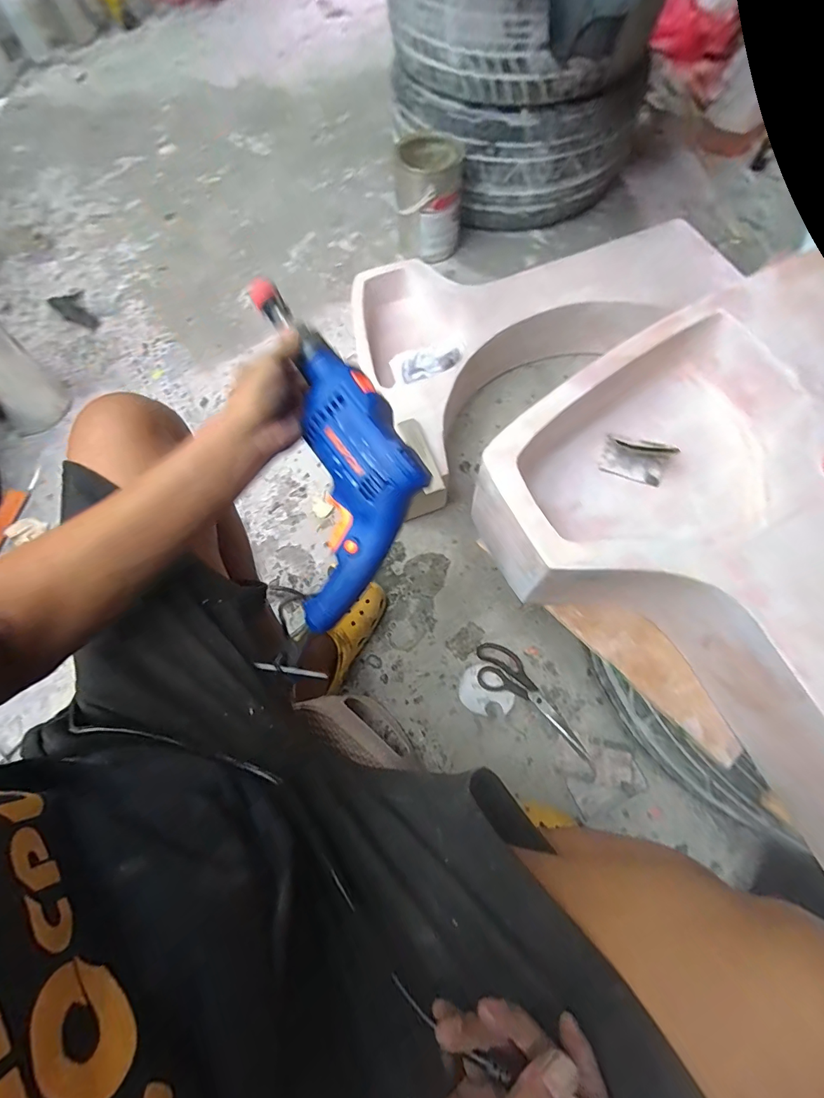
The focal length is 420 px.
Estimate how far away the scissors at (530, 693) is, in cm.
71.3
